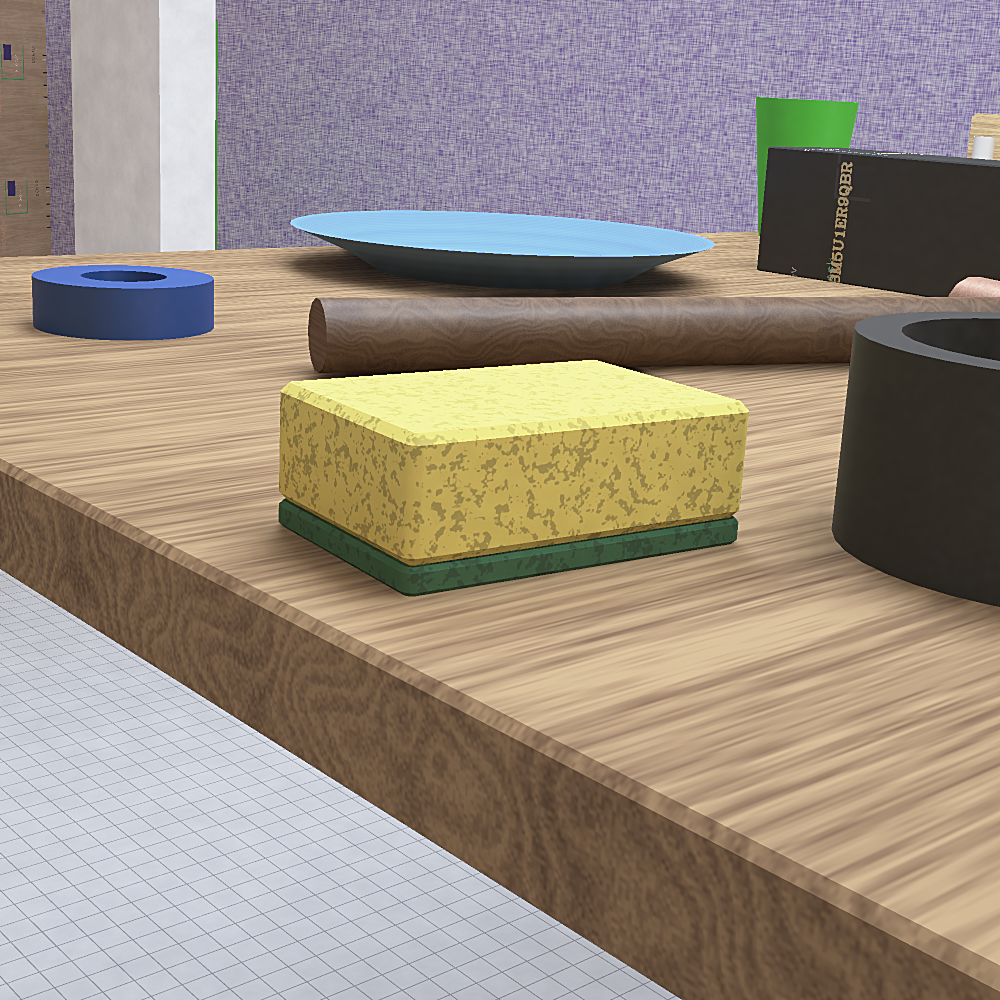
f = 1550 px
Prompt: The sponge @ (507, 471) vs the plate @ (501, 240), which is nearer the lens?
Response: the sponge

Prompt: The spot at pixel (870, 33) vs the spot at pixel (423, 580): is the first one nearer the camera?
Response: no

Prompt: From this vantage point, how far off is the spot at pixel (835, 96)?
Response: 129.8 in

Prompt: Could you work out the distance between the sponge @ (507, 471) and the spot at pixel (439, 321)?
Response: 8.6 in

